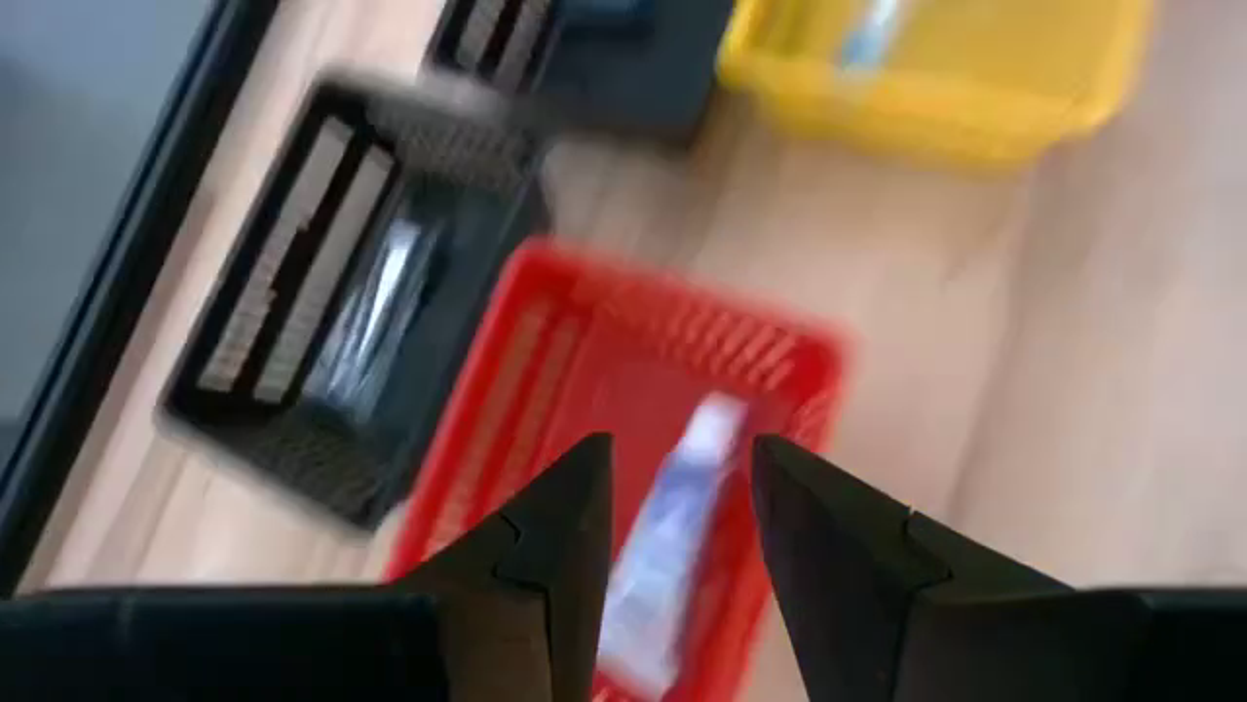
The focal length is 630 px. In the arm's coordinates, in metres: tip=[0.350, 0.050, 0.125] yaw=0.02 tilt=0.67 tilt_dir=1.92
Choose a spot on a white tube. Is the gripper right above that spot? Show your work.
White tube: pixel (673, 509)
Spot straight below the gripper: (748, 507)
Gap right in the picture ≈ -0.025 m
Gap up in the picture ≈ -0.001 m
Picture right, in the arm's axes = (cos(yaw), sin(yaw)) = (cos(0.02), sin(0.02)) = (1.000, 0.020)
Picture up, in the arm's axes = (-sin(yaw), cos(yaw)) = (-0.020, 1.000)
Move = gap right × picture right + gap up × picture up = -0.025 × (1.000, 0.020) + (-0.001) × (-0.020, 1.000) = (-0.025, -0.002) m
Goal = tip + move = (0.350, 0.050) + (-0.025, -0.002) = (0.325, 0.048) m
Length of the move = √((-0.025)² + (-0.002)²) = 0.025 m
Lined up (within 0.02 m)? 0.025 ≥ 0.02, so no
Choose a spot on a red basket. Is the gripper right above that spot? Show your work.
Red basket: pixel (643, 392)
Spot straight below the gripper: (748, 507)
Gap right in the picture ≈ -0.038 m
Gap up in the picture ≈ 0.044 m
Picture right, in the arm's axes = (cos(yaw), sin(yaw)) = (cos(0.02), sin(0.02)) = (1.000, 0.020)
Picture up, in the arm's axes = (-sin(yaw), cos(yaw)) = (-0.020, 1.000)
Move = gap right × picture right + gap up × picture up = -0.038 × (1.000, 0.020) + 0.044 × (-0.020, 1.000) = (-0.039, 0.043) m
Goal = tip + move = (0.350, 0.050) + (-0.039, 0.043) = (0.311, 0.093) m
Length of the move = √((-0.039)² + 0.043²) = 0.058 m
Lined up (within 0.02 m)? 0.058 ≥ 0.02, so no
